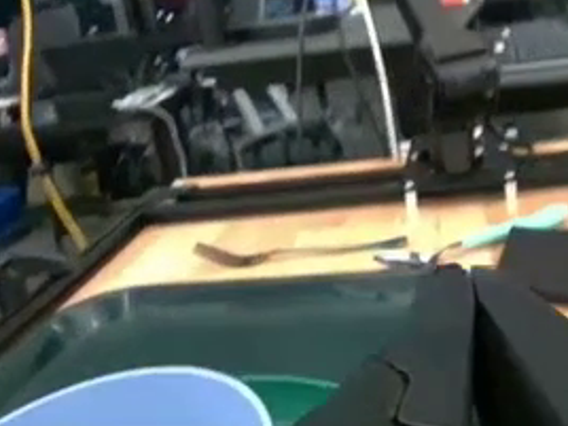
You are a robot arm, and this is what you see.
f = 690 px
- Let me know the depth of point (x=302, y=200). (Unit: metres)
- 0.776 m
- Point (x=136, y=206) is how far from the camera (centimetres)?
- 84.0 cm
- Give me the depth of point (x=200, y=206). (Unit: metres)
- 0.816 m
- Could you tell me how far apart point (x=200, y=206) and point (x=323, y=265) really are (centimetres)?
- 23.8 cm
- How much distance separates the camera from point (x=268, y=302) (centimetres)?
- 56.3 cm
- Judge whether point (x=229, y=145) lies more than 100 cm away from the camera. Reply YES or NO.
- YES
